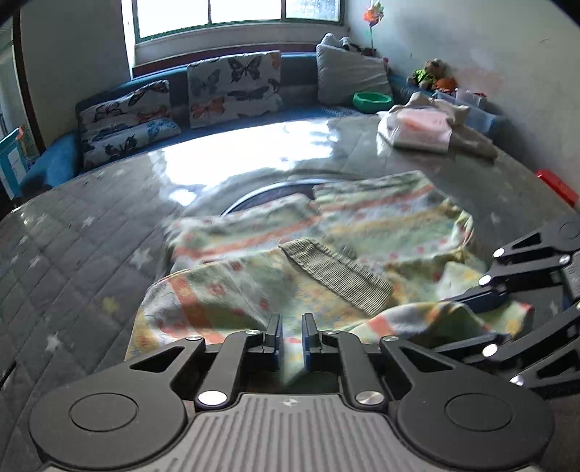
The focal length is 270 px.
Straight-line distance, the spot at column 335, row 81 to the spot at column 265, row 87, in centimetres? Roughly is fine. 51 cm
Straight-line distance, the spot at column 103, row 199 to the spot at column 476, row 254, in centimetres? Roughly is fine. 49 cm
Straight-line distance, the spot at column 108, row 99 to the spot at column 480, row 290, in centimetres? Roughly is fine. 193 cm
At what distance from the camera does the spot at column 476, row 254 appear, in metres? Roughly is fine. 0.23 m
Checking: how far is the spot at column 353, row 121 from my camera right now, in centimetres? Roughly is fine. 52 cm
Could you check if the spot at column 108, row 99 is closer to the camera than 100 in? yes
